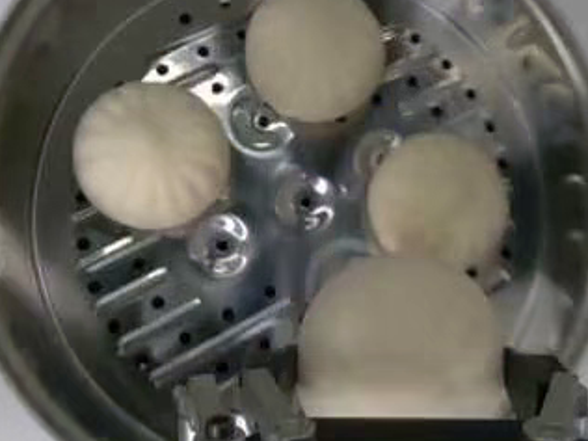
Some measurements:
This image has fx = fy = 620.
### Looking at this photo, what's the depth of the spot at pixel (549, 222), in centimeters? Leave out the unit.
32.8

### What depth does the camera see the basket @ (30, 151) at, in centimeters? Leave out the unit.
33.0

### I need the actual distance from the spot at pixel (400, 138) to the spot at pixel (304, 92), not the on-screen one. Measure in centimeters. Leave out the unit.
6.4

